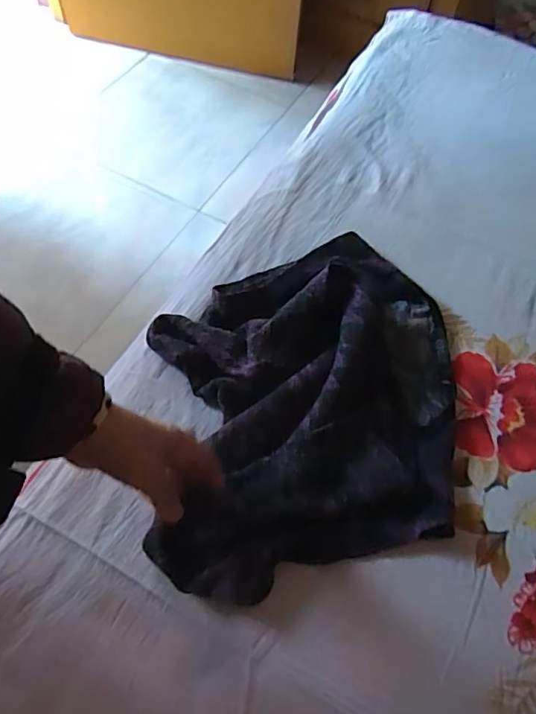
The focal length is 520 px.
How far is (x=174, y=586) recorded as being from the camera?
451 mm

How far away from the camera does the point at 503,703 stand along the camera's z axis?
0.41 meters

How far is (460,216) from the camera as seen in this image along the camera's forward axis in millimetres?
658

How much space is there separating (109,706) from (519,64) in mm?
988

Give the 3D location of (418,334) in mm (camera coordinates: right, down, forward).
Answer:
(162, -24, 563)

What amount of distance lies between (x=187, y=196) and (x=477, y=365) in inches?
38.63

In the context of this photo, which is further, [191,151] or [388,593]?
[191,151]

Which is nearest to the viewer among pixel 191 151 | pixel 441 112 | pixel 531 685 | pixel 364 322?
pixel 531 685

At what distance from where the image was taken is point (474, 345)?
1.855ft

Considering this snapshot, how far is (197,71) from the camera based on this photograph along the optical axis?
1.58 metres

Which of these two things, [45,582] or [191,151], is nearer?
[45,582]

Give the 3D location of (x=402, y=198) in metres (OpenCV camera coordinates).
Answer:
(0.175, -0.207, 0.677)

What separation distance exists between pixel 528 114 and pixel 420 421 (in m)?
0.53

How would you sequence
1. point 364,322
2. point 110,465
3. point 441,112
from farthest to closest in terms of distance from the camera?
1. point 441,112
2. point 364,322
3. point 110,465

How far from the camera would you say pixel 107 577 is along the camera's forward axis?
1.501 ft

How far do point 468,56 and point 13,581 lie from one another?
0.94m

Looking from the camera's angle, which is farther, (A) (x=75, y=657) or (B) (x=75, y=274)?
(B) (x=75, y=274)

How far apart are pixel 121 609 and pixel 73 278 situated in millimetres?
916

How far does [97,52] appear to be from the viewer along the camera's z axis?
1.62 meters

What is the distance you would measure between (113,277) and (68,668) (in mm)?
927

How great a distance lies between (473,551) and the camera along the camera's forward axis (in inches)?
18.42

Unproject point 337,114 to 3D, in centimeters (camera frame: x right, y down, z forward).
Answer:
(10.2, -35.5, 75.8)

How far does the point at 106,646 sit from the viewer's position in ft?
1.42
